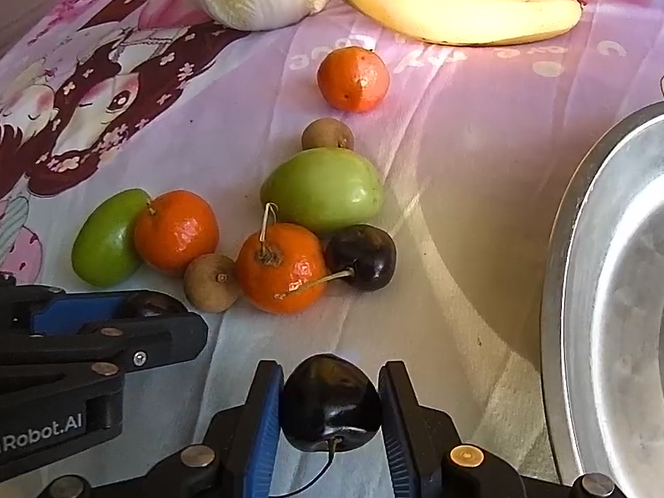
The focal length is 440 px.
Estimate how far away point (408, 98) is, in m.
0.23
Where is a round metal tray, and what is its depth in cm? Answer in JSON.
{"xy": [660, 294], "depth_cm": 14.6}
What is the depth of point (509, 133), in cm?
19.7
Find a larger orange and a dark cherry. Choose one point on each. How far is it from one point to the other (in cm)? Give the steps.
Larger orange: at (280, 261), depth ≈ 16.7 cm
Dark cherry: at (363, 249), depth ≈ 17.0 cm
Offset across the image ≈ 3.2 cm
Depth offset = 17.0 − 16.7 = 0.3 cm
Straight-line distance = √(offset across the image² + depth offset²) = √(3.2² + 0.3²) = 3.2 cm
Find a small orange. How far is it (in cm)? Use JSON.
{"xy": [176, 229], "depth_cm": 18.7}
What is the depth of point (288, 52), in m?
0.27
